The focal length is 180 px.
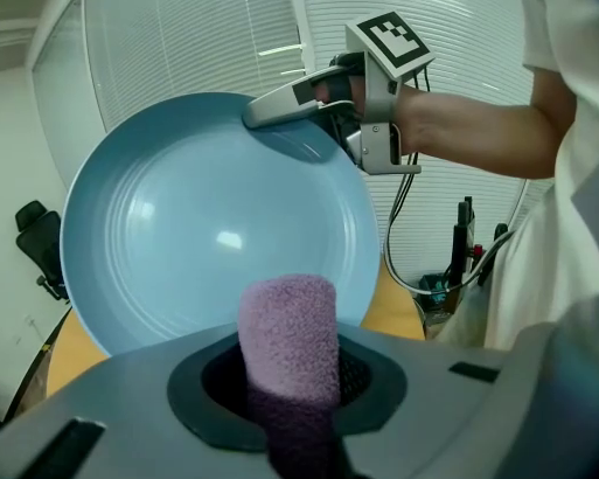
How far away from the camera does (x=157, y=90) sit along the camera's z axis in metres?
0.478

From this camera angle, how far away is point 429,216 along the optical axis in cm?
69.1

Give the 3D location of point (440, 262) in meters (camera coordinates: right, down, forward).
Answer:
(0.752, 0.125, 0.817)

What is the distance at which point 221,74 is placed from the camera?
0.468 m

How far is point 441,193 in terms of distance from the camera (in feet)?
2.048

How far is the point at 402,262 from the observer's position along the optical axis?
2.789 feet

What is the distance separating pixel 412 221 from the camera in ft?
2.344

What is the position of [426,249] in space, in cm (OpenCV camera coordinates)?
(62.9, 5.3, 78.6)

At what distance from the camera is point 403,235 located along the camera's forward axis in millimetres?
761

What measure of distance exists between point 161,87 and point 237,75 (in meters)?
0.367

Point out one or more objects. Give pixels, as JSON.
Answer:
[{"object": "rolled purple cloth", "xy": [288, 326]}]

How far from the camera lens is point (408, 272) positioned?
884mm
